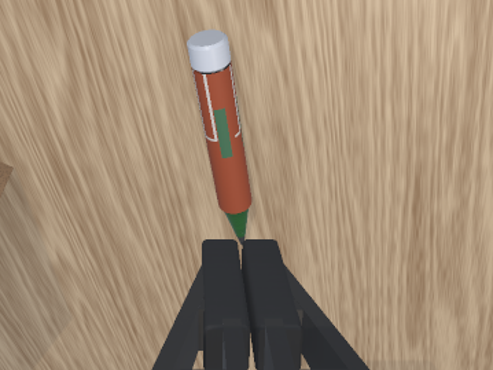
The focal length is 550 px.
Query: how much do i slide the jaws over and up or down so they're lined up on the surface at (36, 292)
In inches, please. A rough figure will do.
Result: left 3 / down 3
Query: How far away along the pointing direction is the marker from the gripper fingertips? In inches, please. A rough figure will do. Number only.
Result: 3
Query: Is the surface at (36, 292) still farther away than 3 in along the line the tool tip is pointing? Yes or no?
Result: yes
